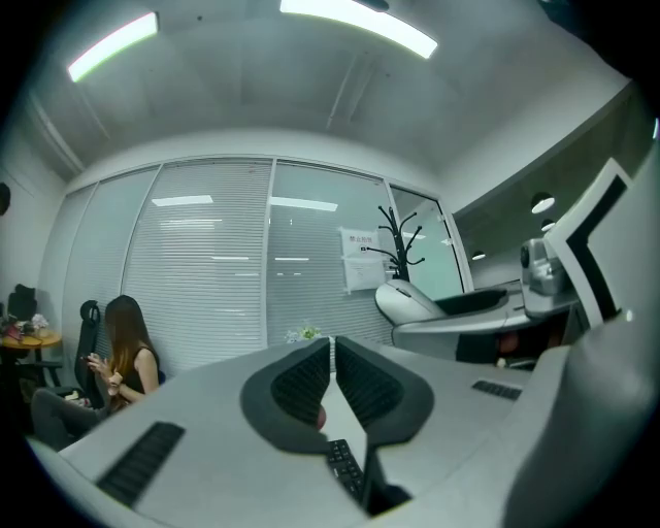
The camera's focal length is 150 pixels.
The depth of the mouse near (407, 302) is 133 millimeters.
Seen from the camera, of the spot at (325, 224) and the spot at (391, 180) the further one is the spot at (391, 180).
From the lens, the spot at (186, 270) is about 732 millimeters away.
